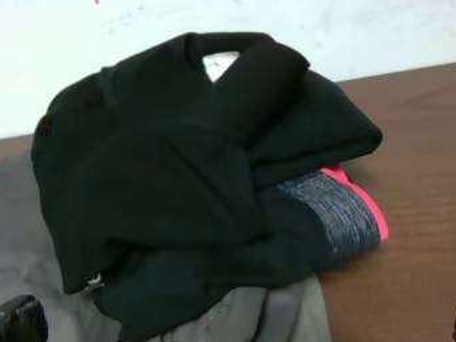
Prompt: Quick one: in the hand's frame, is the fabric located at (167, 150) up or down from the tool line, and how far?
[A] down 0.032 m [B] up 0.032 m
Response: A

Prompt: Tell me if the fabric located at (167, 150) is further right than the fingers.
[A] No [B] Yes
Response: A

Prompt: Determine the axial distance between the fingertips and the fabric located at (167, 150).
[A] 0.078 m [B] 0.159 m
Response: B

